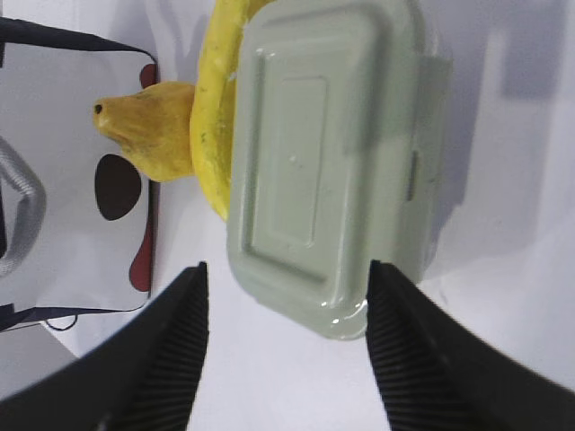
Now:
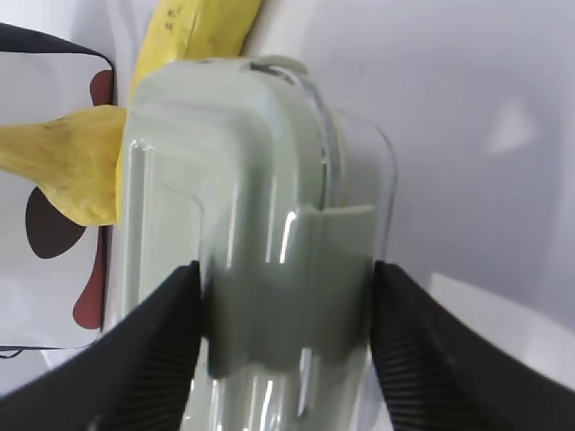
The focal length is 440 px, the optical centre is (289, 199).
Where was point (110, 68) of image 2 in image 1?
[153, 62]
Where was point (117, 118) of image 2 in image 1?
[187, 87]
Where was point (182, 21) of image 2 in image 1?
out of view
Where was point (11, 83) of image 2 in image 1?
[78, 73]
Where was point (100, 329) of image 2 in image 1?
[148, 292]
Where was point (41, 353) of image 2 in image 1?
[70, 348]
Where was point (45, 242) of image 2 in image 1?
[110, 205]
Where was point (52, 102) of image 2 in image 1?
[111, 90]
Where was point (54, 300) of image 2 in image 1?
[114, 261]
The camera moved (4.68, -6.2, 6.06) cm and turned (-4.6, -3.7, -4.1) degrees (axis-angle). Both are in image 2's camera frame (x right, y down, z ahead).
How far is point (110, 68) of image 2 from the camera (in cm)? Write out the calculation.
Same point in image 1: (153, 62)
Lens distortion: small
With the camera's turn undone = (153, 62) rotated by (4.6, 3.7, 4.1) degrees = (191, 16)
Disparity in x = 191 - 110 = 81 px
Pixels from centre = 191 - 289 = -98 px
Depth = (focal length · move right - pixels from centre · move ahead) / disparity = (440 · 4.68 - (-98) · 6.06) / 81 = (2059.2 - (-593.88)) / 81 = 2653.08 / 81 = 32.8 cm
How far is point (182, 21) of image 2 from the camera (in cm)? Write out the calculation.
Same point in image 1: out of view, so can't triangulate
Depth by eye ≈ 17.7 cm
